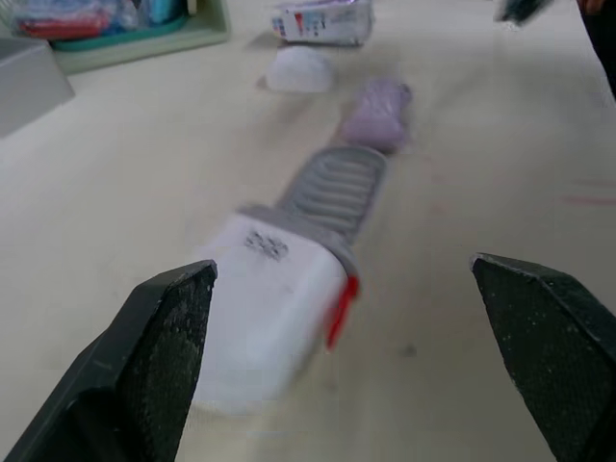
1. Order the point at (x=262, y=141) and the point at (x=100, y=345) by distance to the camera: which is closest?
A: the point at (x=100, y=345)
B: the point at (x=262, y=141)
A: the point at (x=100, y=345)
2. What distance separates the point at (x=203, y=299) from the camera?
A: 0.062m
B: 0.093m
B: 0.093m
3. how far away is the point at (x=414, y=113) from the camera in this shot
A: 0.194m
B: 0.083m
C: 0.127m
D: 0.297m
D: 0.297m
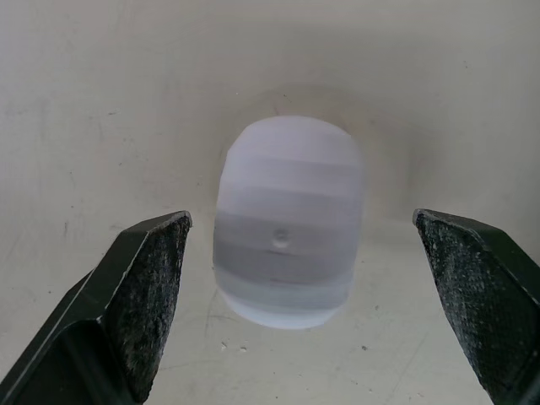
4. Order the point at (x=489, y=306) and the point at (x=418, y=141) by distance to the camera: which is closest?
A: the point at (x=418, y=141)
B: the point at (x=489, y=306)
B: the point at (x=489, y=306)
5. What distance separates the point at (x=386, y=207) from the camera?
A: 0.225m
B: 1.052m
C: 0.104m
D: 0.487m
C: 0.104m
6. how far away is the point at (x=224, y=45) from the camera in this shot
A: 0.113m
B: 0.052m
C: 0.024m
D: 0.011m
A: 0.113m
